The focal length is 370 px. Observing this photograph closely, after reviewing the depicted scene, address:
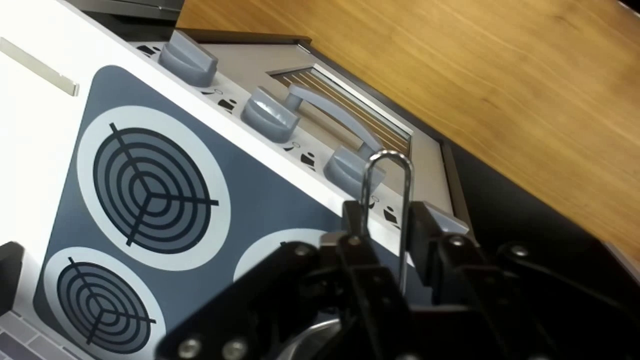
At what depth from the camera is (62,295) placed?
0.303 metres

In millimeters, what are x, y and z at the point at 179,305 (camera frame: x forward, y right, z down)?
(269, -103, 91)

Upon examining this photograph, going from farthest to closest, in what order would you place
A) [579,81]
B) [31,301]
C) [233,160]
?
[579,81] > [31,301] > [233,160]

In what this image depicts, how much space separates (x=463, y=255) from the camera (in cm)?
11.8

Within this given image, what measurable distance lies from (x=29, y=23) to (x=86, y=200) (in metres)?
0.114

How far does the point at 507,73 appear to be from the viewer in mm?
600

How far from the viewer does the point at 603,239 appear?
25.17 inches

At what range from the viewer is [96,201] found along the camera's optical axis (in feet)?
0.838

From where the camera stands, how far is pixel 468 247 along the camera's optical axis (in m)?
0.125

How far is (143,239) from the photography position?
0.256 metres

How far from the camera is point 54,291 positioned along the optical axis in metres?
0.304

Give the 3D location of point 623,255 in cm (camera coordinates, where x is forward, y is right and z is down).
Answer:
(55.5, 45.8, 11.2)

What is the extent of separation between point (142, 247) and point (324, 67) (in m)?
0.407

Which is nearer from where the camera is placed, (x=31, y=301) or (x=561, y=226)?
(x=31, y=301)

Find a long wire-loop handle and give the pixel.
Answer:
(408, 187)

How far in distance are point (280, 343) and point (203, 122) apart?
0.476ft

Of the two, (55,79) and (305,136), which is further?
(305,136)

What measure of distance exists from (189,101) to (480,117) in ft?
1.811
